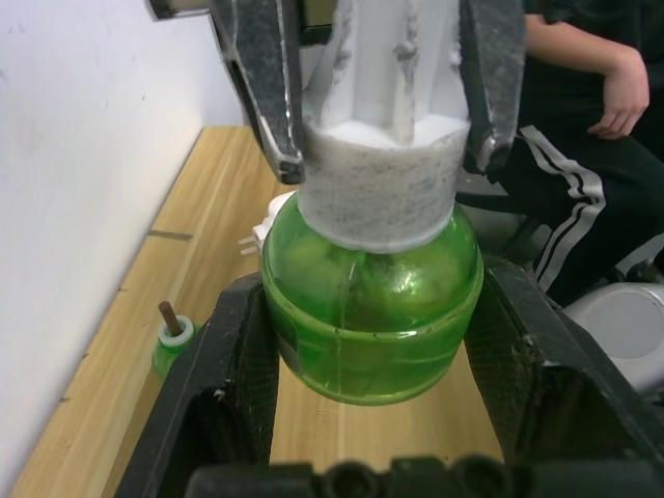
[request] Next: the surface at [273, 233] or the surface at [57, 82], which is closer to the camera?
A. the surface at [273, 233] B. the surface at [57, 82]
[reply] A
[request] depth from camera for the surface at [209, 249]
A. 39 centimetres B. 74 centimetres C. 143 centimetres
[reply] A
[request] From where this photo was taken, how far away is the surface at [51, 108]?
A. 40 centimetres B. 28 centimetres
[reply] B
